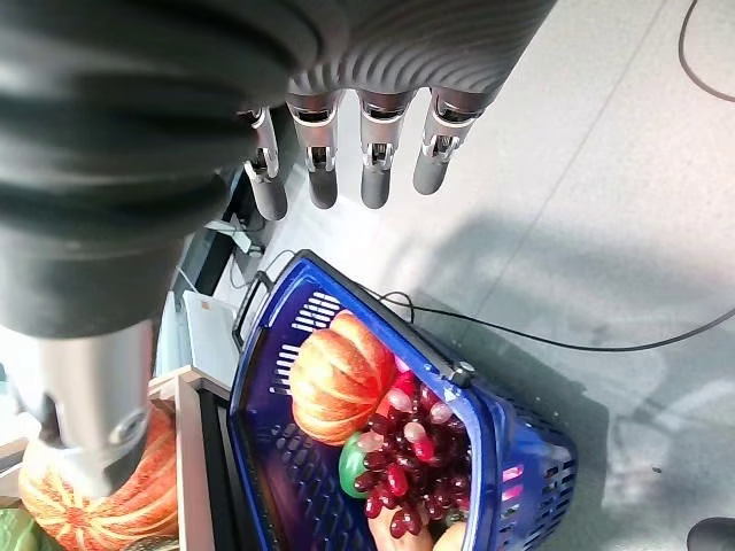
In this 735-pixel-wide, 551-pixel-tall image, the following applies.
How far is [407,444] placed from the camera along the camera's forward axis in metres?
0.450

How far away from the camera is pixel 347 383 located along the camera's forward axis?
540 millimetres

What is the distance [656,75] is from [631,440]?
64.5cm

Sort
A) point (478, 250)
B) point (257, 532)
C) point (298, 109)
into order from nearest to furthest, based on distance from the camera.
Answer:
point (298, 109) < point (257, 532) < point (478, 250)

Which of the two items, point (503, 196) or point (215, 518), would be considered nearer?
point (215, 518)

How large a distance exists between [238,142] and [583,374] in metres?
0.695

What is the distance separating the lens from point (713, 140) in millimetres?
573

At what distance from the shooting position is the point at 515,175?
0.823 metres

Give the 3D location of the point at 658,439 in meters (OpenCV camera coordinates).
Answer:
(0.435, 0.206, 0.514)

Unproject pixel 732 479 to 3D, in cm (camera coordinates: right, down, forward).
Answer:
(48.2, 23.5, 44.9)

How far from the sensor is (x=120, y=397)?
7.2cm

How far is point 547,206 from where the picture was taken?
74.5cm

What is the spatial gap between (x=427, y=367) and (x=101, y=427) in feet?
0.943

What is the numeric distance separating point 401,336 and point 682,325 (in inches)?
18.23

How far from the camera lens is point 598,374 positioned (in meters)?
0.588

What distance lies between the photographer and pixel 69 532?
461mm

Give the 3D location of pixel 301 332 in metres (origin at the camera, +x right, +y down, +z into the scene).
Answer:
(-0.086, 0.072, 0.657)

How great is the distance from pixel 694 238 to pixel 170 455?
831 millimetres

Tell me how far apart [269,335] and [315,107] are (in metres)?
0.550

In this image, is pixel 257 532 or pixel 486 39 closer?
pixel 486 39

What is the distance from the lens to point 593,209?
0.678 meters

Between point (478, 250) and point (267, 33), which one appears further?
point (478, 250)

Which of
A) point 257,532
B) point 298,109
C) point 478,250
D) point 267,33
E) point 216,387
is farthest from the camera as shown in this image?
point 478,250
